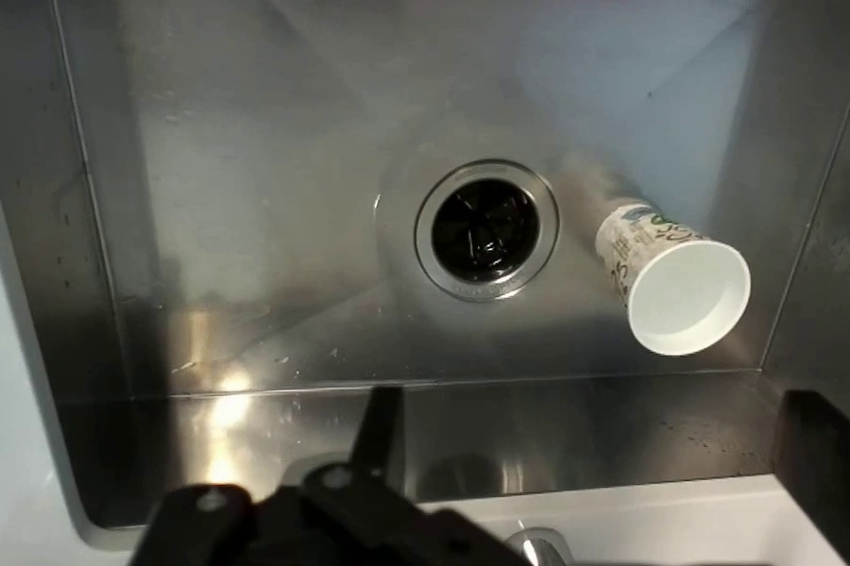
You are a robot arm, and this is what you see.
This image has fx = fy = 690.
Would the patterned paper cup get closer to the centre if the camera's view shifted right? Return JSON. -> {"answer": "yes"}
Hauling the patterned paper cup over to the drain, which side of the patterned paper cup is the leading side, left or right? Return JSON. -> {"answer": "left"}
